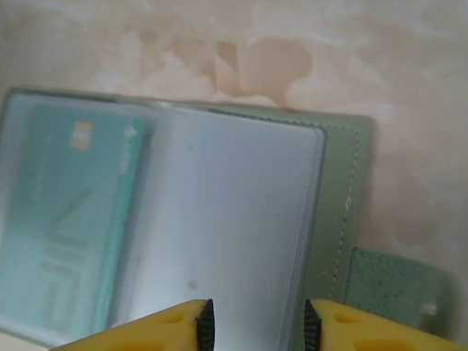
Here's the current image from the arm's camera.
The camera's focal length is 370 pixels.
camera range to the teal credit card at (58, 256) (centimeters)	14.1
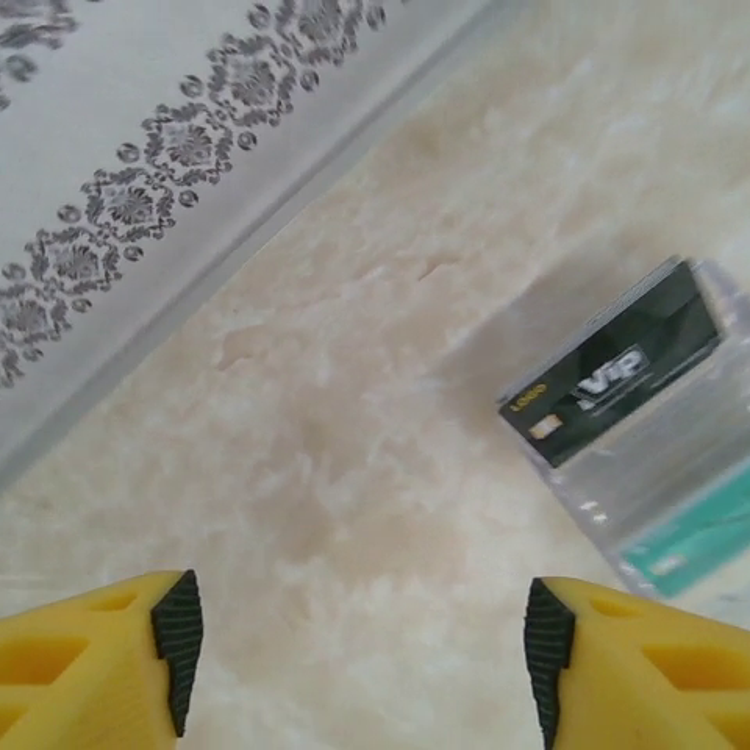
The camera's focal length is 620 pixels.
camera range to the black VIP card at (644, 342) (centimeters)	24.2
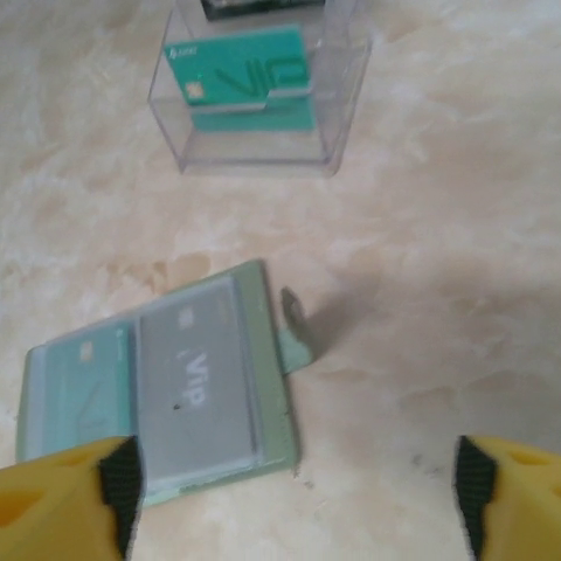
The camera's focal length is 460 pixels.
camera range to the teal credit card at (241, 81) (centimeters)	25.0
